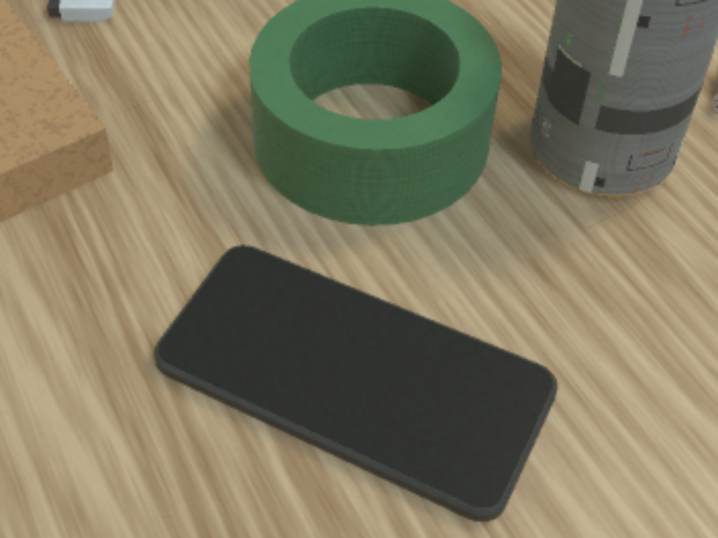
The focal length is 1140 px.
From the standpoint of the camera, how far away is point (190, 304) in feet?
1.535

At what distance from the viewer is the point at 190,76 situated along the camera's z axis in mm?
568

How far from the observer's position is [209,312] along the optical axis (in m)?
0.466

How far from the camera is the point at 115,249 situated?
19.51 inches

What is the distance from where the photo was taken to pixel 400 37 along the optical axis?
54.2cm

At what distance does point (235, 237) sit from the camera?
502mm

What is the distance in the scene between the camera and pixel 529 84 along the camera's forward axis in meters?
0.571
